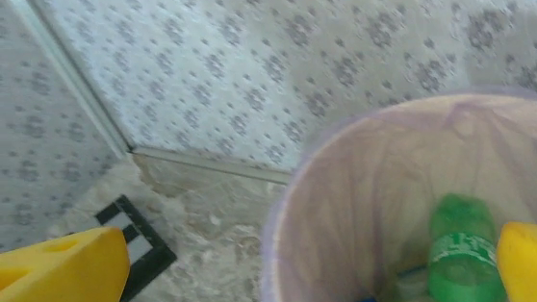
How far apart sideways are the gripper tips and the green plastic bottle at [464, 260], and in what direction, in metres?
Right by 0.127 m

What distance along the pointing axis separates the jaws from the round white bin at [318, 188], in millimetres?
177 mm

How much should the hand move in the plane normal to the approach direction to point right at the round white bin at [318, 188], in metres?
Right by 0.007 m and down by 0.122 m

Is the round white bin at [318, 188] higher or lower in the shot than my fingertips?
Higher

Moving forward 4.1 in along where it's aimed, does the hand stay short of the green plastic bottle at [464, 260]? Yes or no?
Yes

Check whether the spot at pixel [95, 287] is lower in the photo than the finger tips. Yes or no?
Yes

